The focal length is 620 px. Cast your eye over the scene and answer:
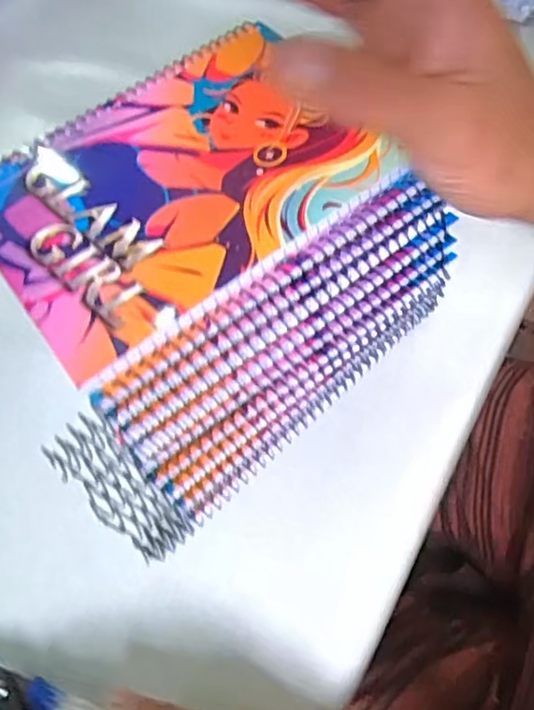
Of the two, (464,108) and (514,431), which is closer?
(464,108)

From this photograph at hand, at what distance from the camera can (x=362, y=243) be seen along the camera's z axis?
0.943 feet

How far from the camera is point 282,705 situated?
0.953 ft

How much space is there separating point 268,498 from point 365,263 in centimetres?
13.4

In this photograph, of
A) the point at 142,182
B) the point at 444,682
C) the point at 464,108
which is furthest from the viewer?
the point at 444,682

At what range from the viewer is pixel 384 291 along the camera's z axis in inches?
12.34

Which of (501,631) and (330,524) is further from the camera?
(501,631)

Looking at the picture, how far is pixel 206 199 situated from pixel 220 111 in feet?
0.200

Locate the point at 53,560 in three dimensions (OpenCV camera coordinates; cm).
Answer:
(-11.0, 10.6, 33.8)

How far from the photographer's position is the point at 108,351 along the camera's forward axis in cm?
25.6

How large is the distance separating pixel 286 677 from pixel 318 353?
0.151 meters

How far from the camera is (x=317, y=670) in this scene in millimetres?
297

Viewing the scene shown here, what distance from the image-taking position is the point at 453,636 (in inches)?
16.64

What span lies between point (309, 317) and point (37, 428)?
0.594ft

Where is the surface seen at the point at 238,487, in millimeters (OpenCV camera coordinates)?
(-14, 69, 336)

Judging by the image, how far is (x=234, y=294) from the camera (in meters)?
0.266

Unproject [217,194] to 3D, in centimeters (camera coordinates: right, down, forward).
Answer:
(-2.3, -7.6, 29.3)

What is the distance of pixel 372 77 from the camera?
161mm

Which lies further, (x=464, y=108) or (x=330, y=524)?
(x=330, y=524)

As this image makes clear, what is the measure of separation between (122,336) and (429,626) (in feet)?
1.032

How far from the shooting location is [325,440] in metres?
0.347

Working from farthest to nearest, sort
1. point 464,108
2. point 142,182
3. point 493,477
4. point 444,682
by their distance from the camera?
point 493,477
point 444,682
point 142,182
point 464,108

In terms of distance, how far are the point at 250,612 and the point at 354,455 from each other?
0.096m
